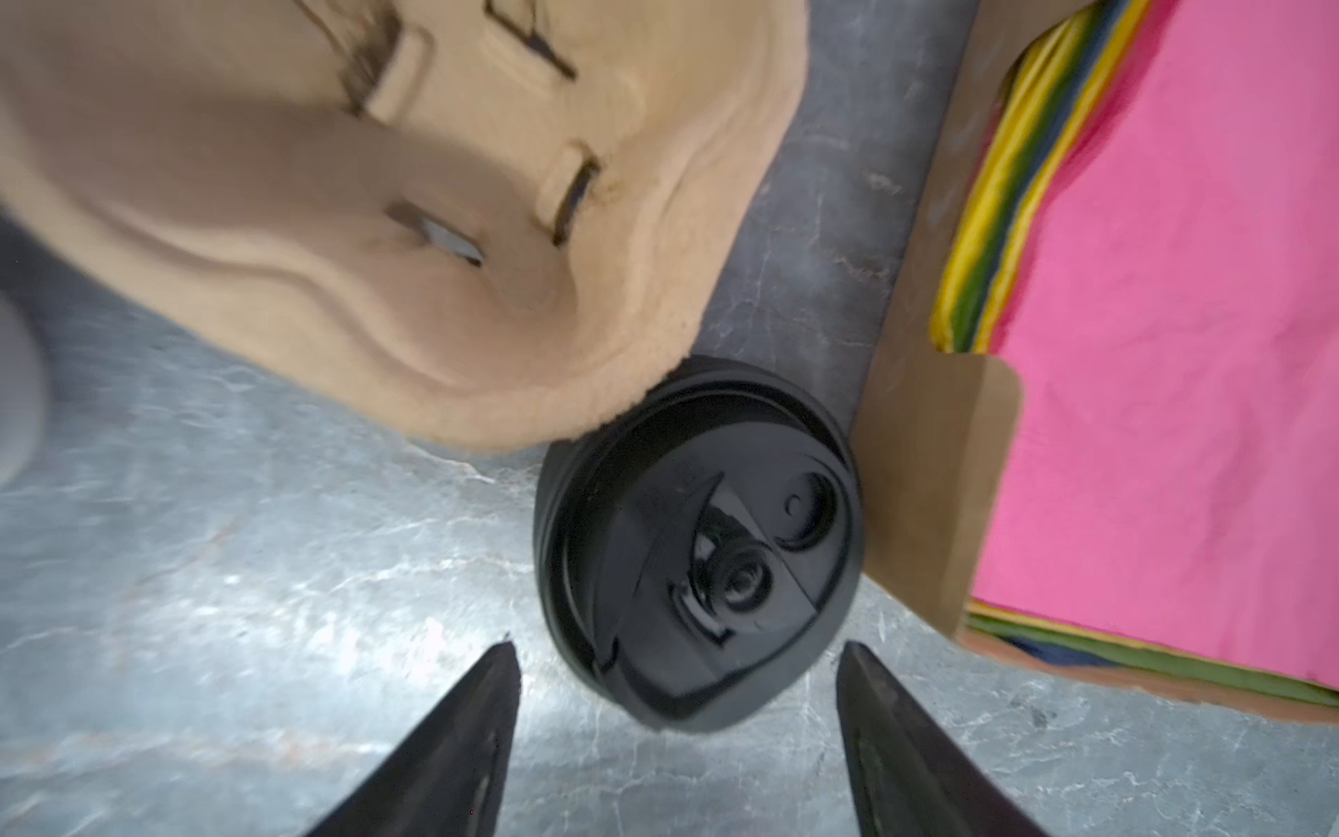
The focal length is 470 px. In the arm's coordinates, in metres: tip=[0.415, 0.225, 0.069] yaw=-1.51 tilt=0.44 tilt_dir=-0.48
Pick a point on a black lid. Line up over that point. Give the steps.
Black lid: pixel (699, 539)
Spot straight below the gripper: (662, 645)
Gap right in the picture ≈ 0.007 m
Gap up in the picture ≈ 0.022 m
Picture right, in the arm's axes = (cos(yaw), sin(yaw)) = (cos(-1.51), sin(-1.51)) = (0.061, -0.998)
Picture up, in the arm's axes = (-sin(yaw), cos(yaw)) = (0.998, 0.061)
Move = gap right · picture right + gap up · picture up = 0.007 · (0.061, -0.998) + 0.022 · (0.998, 0.061) = (0.022, -0.006) m
Target = tip + move = (0.415, 0.225) + (0.022, -0.006) = (0.437, 0.219) m
Distance to move = √(0.022² + (-0.006)²) = 0.023 m
Lined up to begin with (within 0.02 m)? 0.023 ≥ 0.02, so no
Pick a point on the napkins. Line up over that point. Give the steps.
Napkins: pixel (1194, 290)
Spot straight below the gripper: (662, 645)
Gap right in the picture ≈ 0.142 m
Gap up in the picture ≈ 0.075 m
Picture right, in the arm's axes = (cos(yaw), sin(yaw)) = (cos(-1.51), sin(-1.51)) = (0.061, -0.998)
Picture up, in the arm's axes = (-sin(yaw), cos(yaw)) = (0.998, 0.061)
Move = gap right · picture right + gap up · picture up = 0.142 · (0.061, -0.998) + 0.075 · (0.998, 0.061) = (0.084, -0.137) m
Target = tip + move = (0.415, 0.225) + (0.084, -0.137) = (0.499, 0.088) m
Distance to move = √(0.084² + (-0.137)²) = 0.161 m
Lined up to begin with (within 0.02 m)? 0.161 ≥ 0.02, so no
